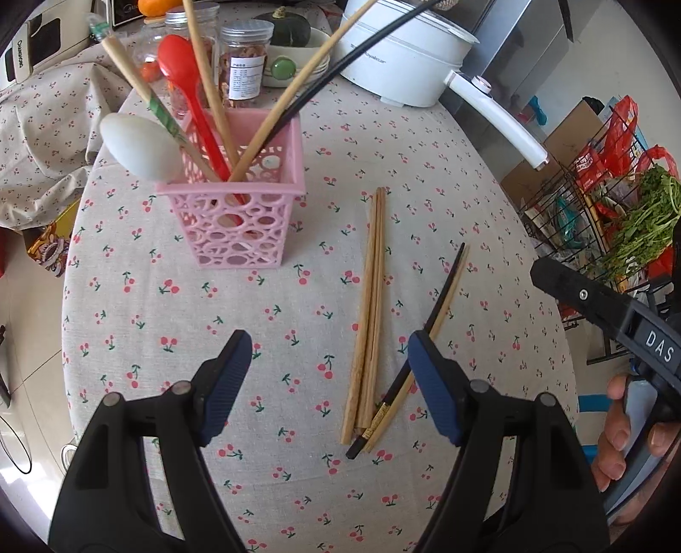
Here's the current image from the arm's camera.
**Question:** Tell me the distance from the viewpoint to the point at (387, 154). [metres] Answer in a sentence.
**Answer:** The point at (387, 154) sits 0.31 metres from the camera.

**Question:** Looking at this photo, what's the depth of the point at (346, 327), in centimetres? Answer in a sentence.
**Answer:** The point at (346, 327) has a depth from the camera of 20 centimetres.

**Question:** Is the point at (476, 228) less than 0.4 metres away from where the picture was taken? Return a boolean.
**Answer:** True

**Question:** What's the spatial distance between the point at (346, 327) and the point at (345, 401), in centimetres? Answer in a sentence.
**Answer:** The point at (345, 401) lies at a distance from the point at (346, 327) of about 6 centimetres.

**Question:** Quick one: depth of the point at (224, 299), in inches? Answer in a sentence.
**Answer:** Along the camera's viewing axis, the point at (224, 299) is 7 inches out.

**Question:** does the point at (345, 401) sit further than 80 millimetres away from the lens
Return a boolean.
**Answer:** True

